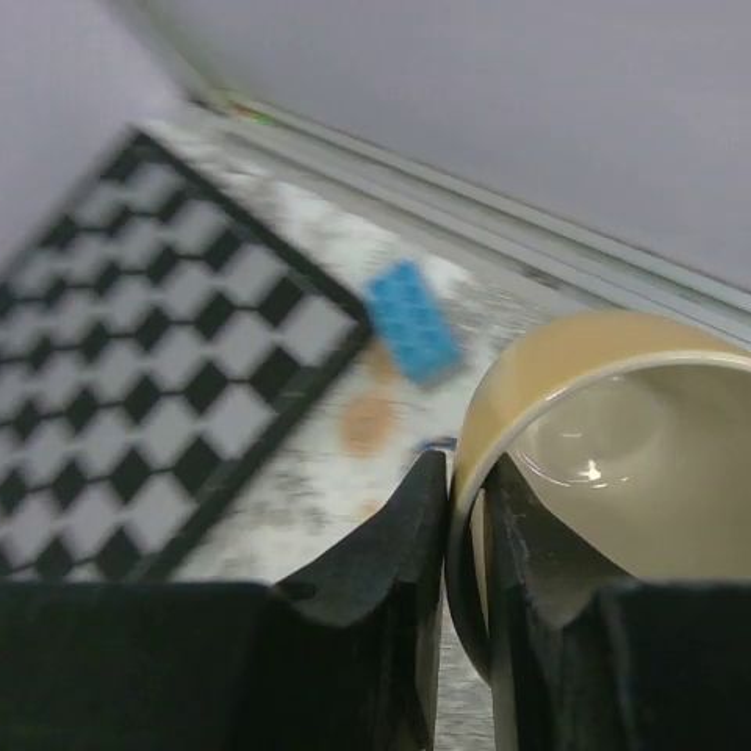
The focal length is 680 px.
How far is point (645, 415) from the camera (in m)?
0.189
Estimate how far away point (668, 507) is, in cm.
18.1
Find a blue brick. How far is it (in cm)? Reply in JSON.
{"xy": [410, 321], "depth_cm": 36.4}
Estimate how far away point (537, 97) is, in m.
0.324
